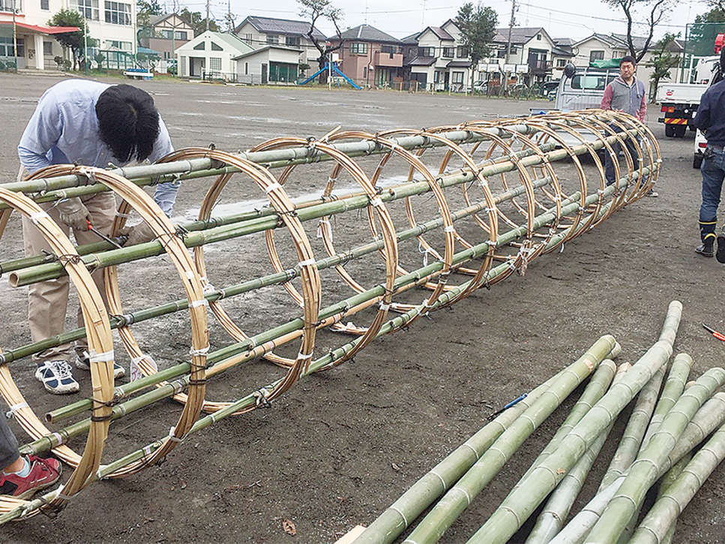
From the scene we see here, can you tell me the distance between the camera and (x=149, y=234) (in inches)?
127

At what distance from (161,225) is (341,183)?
6.90 m

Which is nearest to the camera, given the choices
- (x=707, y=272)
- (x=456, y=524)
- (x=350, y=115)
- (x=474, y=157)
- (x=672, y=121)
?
(x=456, y=524)

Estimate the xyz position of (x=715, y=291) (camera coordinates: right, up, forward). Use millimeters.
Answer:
(2805, -155, 5396)

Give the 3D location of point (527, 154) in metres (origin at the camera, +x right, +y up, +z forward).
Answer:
(1.41, 1.01, 5.82)

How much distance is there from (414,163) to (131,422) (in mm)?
2033

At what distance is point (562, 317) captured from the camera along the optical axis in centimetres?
475

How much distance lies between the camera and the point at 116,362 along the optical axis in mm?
3778

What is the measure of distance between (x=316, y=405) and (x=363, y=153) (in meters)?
1.51

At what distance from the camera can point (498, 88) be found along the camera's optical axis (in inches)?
1879

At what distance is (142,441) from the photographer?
305cm

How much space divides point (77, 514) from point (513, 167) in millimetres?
3577

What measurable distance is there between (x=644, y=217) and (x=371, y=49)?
197 ft

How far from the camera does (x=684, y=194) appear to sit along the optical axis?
952 cm

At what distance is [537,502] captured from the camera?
2.37 meters

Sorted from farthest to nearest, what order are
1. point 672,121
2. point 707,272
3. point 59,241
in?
point 672,121 → point 707,272 → point 59,241

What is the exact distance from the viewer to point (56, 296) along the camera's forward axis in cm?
337

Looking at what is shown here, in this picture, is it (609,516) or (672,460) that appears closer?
(609,516)

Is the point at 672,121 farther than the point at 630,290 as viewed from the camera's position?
Yes

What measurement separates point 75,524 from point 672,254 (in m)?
5.70

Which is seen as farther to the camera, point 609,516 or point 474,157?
point 474,157

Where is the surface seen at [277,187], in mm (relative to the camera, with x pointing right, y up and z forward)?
(-360, 357, 2898)

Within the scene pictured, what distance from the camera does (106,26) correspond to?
51.8 meters
